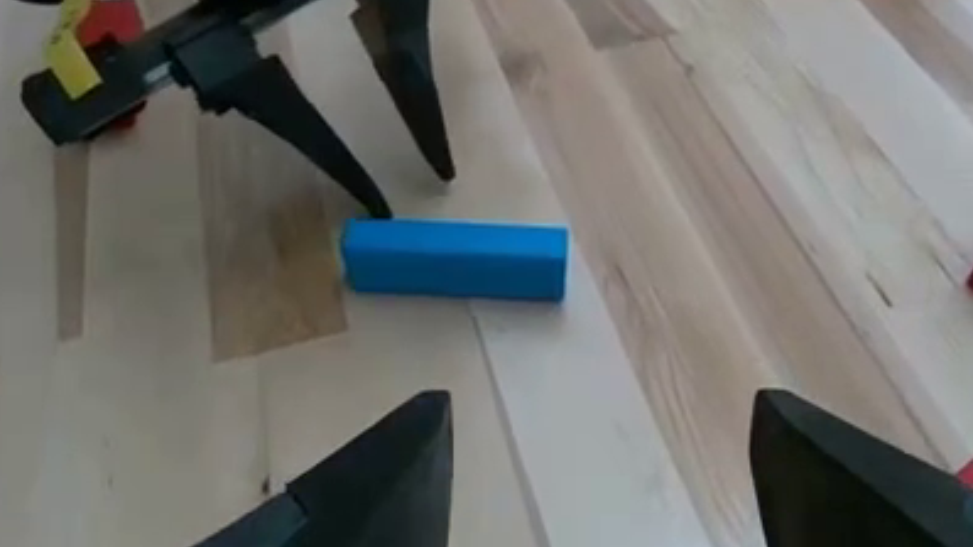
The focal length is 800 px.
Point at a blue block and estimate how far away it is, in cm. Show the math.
Location: (427, 258)
Edges: (341, 253), (563, 264)
Span in the image = sqrt((563 - 341)^2 + (264 - 253)^2) = 222 px
Actual span: about 7.6 cm
Distance from the camera = focal length * actual span / span in the image = 800 * 7.6 / 222 = 27.4 cm
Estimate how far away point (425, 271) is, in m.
0.274
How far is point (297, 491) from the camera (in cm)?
7.6
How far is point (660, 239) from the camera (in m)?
0.294
